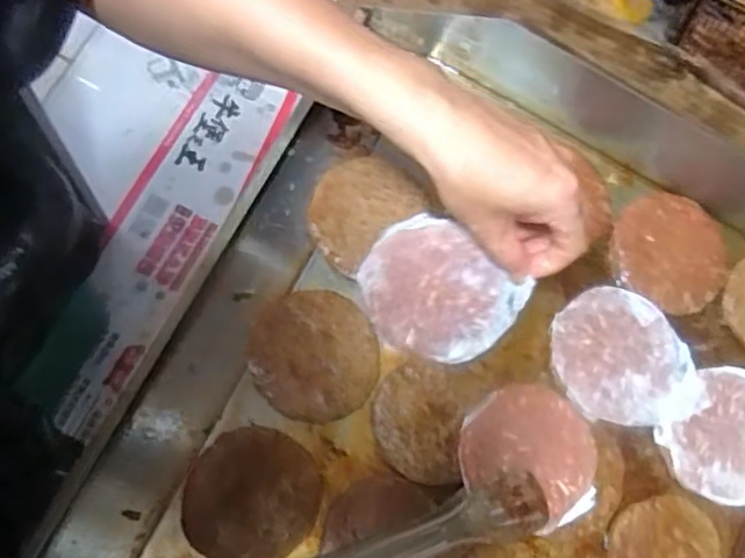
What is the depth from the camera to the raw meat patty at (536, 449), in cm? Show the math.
Edges: (539, 383), (539, 534)
Physical size across the line of sight ~ 11.1 cm
Apparent size = 534 - 383 = 151 px
Focal length ~ 700 px
Distance = focal length * physical size / apparent size = 700 * 11.1 / 151 = 51.5 cm
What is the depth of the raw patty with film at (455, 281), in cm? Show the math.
Edges: (371, 246), (500, 339)
Physical size across the line of sight ~ 11.3 cm
Apparent size = sqrt((500 - 371)**2 + (339 - 246)**2) = 159 px
Distance = focal length * physical size / apparent size = 700 * 11.3 / 159 = 49.7 cm
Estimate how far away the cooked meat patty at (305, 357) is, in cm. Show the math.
Edges: (245, 356), (379, 356)
Physical size across the line of sight ~ 10.0 cm
Apparent size = 379 - 245 = 134 px
Distance = focal length * physical size / apparent size = 700 * 10.0 / 134 = 52.2 cm
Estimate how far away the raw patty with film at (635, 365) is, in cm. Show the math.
Edges: (549, 364), (695, 364)
Physical size across the line of sight ~ 11.5 cm
Apparent size = 695 - 549 = 146 px
Distance = focal length * physical size / apparent size = 700 * 11.5 / 146 = 55.1 cm
